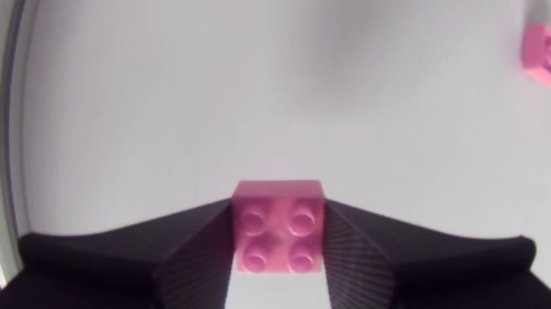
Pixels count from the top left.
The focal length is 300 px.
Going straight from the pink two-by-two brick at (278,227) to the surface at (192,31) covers 10.9 cm.
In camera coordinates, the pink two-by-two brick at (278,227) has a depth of 9.4 cm.
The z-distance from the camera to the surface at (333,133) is 15.0 cm.
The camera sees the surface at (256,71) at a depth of 14.5 cm.
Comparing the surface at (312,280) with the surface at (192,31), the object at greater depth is the surface at (312,280).
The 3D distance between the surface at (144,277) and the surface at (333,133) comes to 12.4 cm.
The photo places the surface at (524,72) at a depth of 14.1 cm.
